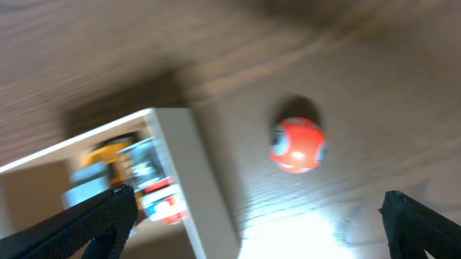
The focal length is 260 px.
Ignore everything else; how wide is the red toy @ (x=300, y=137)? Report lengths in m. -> 0.053m
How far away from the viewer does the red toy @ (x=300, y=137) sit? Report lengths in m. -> 0.259m
